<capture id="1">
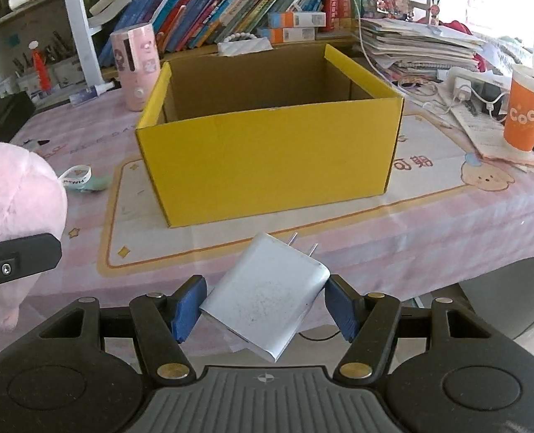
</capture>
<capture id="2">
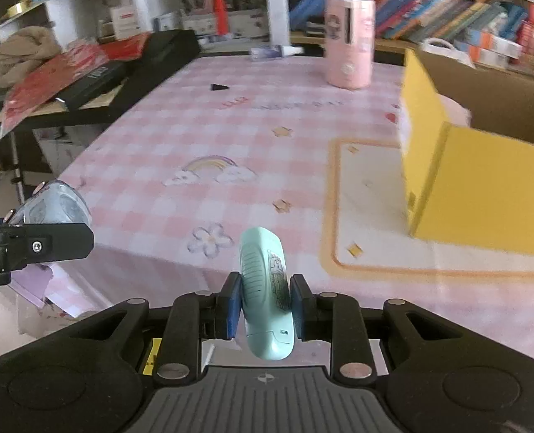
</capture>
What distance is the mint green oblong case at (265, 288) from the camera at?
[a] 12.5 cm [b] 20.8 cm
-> [a]
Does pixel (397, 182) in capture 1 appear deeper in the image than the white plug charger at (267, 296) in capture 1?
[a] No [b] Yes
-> [b]
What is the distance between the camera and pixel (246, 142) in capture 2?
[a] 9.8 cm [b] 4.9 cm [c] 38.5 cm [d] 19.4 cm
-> [c]
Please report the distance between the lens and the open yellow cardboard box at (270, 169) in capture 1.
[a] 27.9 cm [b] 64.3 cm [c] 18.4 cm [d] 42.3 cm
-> [a]
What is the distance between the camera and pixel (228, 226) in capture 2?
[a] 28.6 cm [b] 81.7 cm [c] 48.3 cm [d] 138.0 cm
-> [a]
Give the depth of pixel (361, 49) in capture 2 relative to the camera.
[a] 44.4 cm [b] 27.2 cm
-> [a]
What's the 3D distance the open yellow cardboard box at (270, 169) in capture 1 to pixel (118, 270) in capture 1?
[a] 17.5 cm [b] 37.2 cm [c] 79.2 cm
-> [a]
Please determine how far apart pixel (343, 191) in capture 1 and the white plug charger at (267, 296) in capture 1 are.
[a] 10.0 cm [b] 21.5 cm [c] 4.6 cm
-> [b]
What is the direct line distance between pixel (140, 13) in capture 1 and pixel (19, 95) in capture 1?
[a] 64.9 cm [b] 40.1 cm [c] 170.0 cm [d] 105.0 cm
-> [b]
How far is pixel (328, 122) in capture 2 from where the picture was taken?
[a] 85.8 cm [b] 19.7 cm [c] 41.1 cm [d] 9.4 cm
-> [c]
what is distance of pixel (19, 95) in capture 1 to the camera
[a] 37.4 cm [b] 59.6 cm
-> [b]
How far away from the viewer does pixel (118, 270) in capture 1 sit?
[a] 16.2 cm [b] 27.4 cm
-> [b]
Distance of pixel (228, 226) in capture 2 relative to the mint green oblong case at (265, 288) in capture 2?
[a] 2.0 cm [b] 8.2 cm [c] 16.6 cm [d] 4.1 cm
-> [c]
